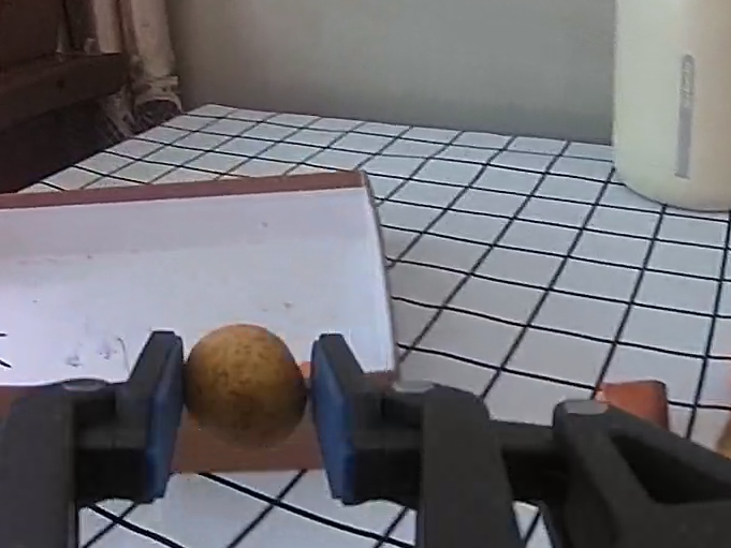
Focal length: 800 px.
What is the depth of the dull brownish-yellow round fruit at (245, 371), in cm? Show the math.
Real size ≈ 2.0 cm
Opposite edges: (245, 324), (245, 445)
Apparent size = 445 − 324 = 121 px
Distance from the camera = focal length × real size / apparent size = 800 × 2.0 / 121 = 13.2 cm
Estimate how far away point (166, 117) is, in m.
0.869
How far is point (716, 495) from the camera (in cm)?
6.8
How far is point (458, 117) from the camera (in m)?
0.703
